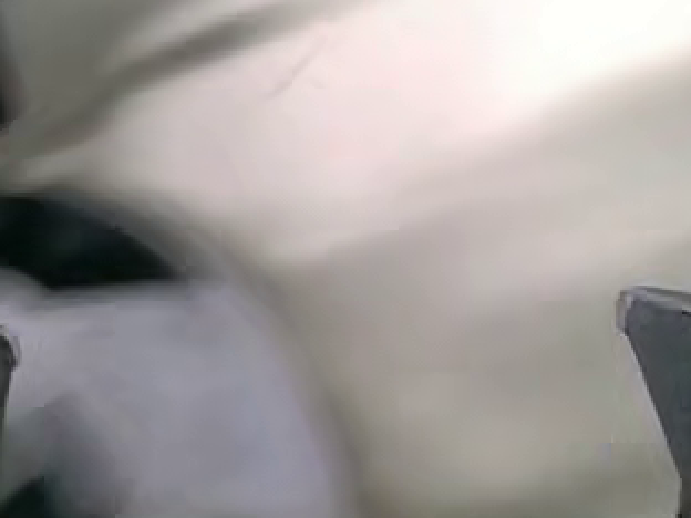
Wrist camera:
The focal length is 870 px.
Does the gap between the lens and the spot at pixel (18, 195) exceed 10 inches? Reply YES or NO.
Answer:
NO.
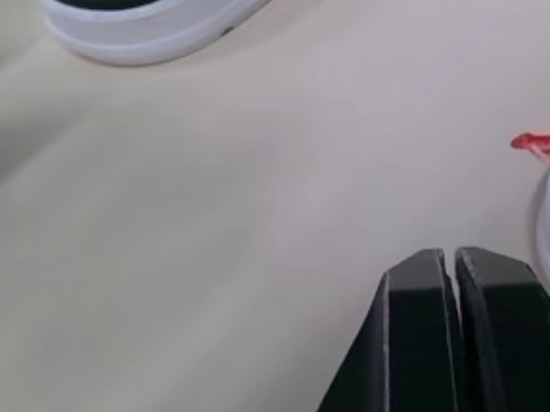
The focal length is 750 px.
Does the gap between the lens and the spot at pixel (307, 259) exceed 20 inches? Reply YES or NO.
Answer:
NO.
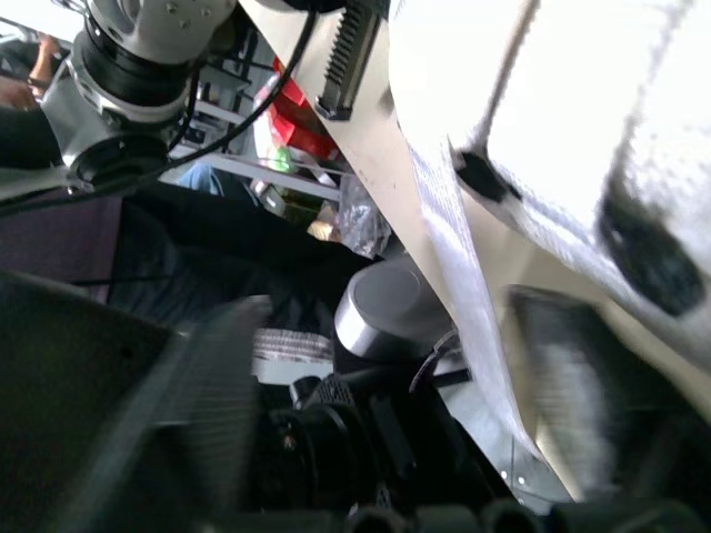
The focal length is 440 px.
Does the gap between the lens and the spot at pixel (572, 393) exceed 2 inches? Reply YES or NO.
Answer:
YES.
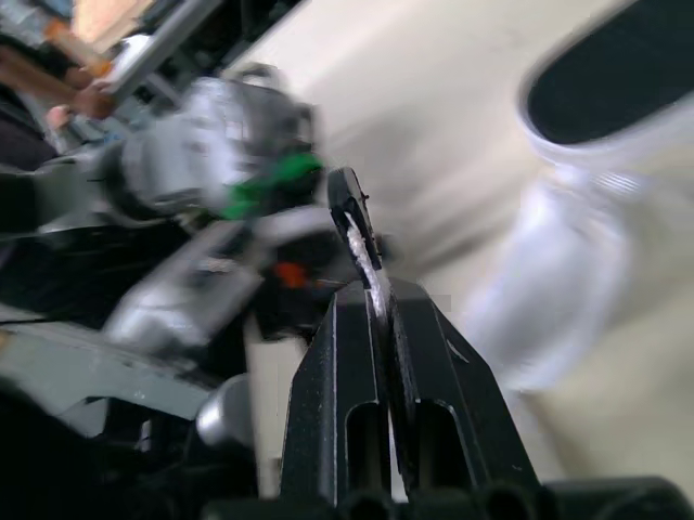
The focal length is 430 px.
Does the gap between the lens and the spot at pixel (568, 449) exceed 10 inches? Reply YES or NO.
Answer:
NO.
